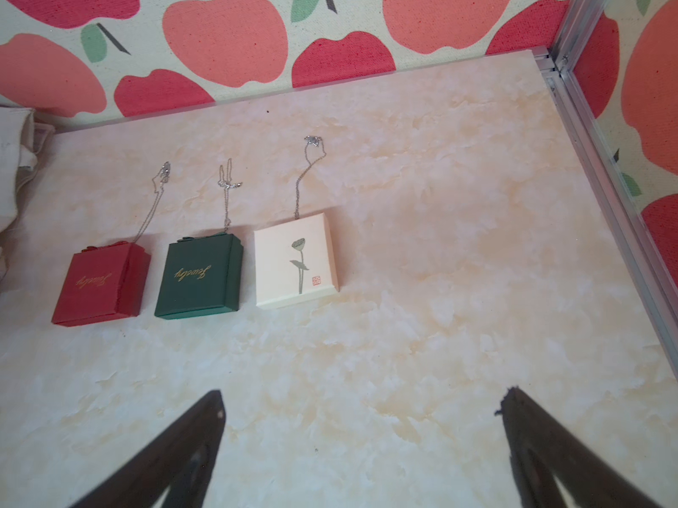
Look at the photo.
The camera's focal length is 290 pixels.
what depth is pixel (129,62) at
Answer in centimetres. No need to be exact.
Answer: 50 centimetres
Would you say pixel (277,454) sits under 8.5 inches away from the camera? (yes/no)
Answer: no
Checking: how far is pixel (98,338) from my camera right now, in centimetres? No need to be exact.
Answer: 38 centimetres
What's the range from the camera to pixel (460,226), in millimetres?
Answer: 339 millimetres
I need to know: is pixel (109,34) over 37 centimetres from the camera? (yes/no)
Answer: yes
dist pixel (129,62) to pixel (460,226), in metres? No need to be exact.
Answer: 0.59 metres
